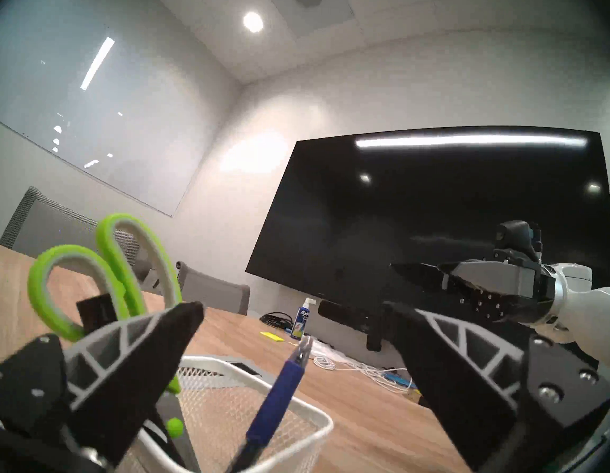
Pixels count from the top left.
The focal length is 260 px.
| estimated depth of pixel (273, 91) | 2.49 m |
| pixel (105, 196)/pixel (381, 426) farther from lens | Pixel (105, 196) |
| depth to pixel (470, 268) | 0.20 m |
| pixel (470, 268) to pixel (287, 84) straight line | 2.69 m |
